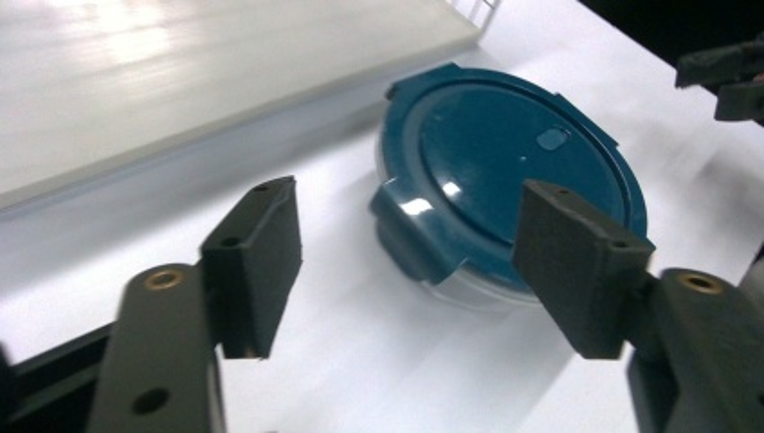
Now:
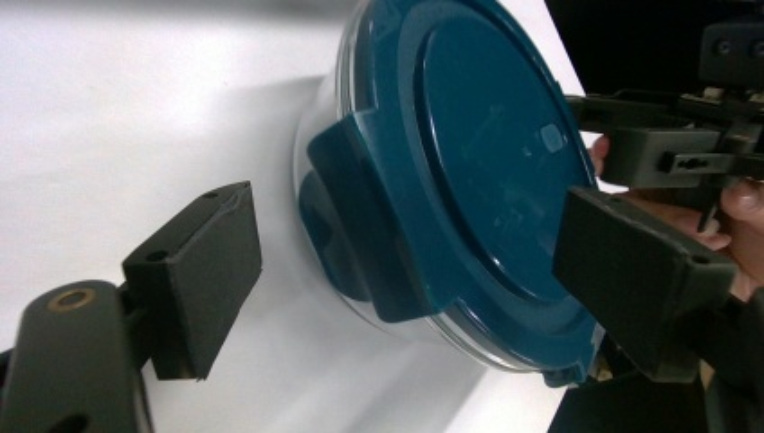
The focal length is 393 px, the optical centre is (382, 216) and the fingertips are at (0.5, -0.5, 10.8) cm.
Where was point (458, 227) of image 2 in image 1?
[470, 225]
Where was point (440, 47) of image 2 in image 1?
[434, 122]
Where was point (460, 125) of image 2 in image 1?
[456, 162]
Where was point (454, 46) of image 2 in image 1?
[447, 115]
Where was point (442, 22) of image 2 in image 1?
[435, 106]
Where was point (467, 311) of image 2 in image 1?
[492, 273]
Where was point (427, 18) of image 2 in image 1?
[424, 110]
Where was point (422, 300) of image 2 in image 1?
[446, 266]
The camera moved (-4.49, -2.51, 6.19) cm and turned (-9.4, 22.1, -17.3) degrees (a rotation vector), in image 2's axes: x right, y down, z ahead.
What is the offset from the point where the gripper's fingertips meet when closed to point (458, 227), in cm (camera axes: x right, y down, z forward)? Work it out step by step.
Same point in image 1: (470, 225)
Lens distortion: small
With the camera's turn undone = (470, 225) rotated by (9.4, -22.1, 17.3) degrees = (322, 163)
Disparity in x = 322 - 458 = -136 px
Pixels from centre = 322 - 382 = -60 px
Depth = (focal length * move right - pixels from centre * move ahead) / disparity = (393 * (-4.49) - (-60) * 6.19) / (-136) = (-1764.57 - (-371.4)) / (-136) = -1393.17 / (-136) = 10.2 cm
Right of the camera = (x - centre x) * depth / focal length = (458 - 382) * 10.2 / 393 = 2.0 cm
Down from the camera = (y - centre y) * depth / focal length = (227 - 216) * 10.2 / 393 = 0.3 cm
Offset = (right, down, depth) - fingertips = (2.0, 0.3, 10.2) - (0.5, -0.5, 10.8) = (1.5, 0.8, -0.6) cm
Between the fingers? yes
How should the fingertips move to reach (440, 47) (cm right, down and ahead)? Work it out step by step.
Same point in image 1: (434, 122)
Lens distortion: small
With the camera's turn undone = (434, 122) rotated by (9.4, -22.1, 17.3) degrees = (319, 47)
Disparity in x = 319 - 440 = -121 px
Pixels from centre = 319 - 382 = -63 px
Depth = (focal length * move right - pixels from centre * move ahead) / disparity = (393 * (-4.49) - (-63) * 6.19) / (-121) = (-1764.57 - (-389.97)) / (-121) = -1374.6 / (-121) = 11.4 cm
Right of the camera = (x - centre x) * depth / focal length = (440 - 382) * 11.4 / 393 = 1.7 cm
Down from the camera = (y - centre y) * depth / focal length = (47 - 216) * 11.4 / 393 = -4.9 cm
Offset = (right, down, depth) - fingertips = (1.7, -4.9, 11.4) - (0.5, -0.5, 10.8) = (1.2, -4.4, 0.6) cm
Between the fingers? no
